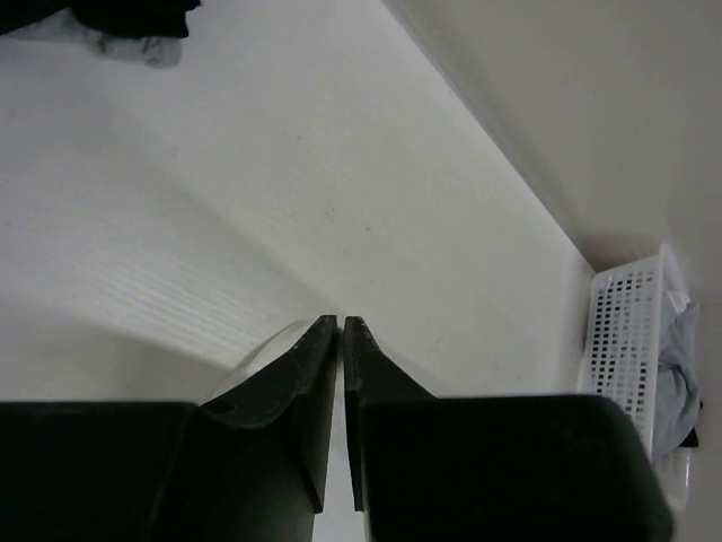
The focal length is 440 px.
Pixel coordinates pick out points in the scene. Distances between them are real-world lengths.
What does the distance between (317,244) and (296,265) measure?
0.084 ft

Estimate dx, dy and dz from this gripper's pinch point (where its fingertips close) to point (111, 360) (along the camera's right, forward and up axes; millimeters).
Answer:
(-123, 81, -28)

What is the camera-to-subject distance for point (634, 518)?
0.028 m

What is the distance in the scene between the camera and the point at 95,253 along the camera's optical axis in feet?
0.748

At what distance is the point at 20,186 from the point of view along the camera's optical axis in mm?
207

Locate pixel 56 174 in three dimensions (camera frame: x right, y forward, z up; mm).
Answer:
(-148, 218, 51)

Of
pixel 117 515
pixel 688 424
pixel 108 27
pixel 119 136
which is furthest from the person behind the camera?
pixel 688 424

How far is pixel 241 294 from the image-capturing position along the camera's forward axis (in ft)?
0.932

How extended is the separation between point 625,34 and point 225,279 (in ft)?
1.302

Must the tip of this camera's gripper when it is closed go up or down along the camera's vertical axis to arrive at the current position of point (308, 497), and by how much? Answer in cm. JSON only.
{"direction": "down", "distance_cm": 3.4}

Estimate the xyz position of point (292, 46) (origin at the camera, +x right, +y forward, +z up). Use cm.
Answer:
(-4.4, 32.0, 16.9)

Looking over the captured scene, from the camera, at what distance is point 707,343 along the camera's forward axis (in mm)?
747

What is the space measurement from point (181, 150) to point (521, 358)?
0.449 m

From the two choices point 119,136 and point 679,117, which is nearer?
point 119,136

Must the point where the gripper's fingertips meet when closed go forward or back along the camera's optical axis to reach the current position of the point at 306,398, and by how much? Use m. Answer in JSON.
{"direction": "back", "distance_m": 0.059}

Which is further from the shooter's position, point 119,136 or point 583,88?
point 583,88

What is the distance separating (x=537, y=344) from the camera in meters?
0.567

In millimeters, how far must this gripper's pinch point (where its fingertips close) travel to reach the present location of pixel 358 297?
205

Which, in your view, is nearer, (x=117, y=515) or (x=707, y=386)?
(x=117, y=515)

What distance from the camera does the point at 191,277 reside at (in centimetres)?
26.2

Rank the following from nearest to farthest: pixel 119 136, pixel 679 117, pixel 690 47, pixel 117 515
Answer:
1. pixel 117 515
2. pixel 119 136
3. pixel 690 47
4. pixel 679 117

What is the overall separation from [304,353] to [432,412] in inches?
3.03

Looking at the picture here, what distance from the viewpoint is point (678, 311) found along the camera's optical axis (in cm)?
72.3

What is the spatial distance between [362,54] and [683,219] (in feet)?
1.626

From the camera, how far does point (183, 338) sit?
257 millimetres

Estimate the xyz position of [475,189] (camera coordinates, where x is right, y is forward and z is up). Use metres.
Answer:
(0.135, 0.482, 0.097)

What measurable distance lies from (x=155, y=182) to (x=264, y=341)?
4.70 inches
